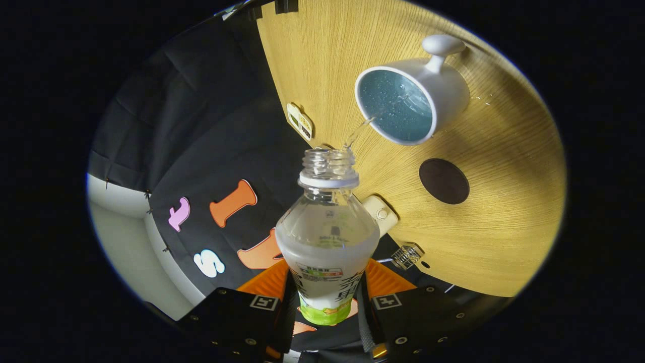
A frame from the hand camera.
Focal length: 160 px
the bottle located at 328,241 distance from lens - 7.6 centimetres
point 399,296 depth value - 6.5 centimetres
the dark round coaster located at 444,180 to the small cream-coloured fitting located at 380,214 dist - 24.9 centimetres
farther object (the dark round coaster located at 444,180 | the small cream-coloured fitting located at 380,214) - The small cream-coloured fitting
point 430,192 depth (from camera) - 29.5 centimetres
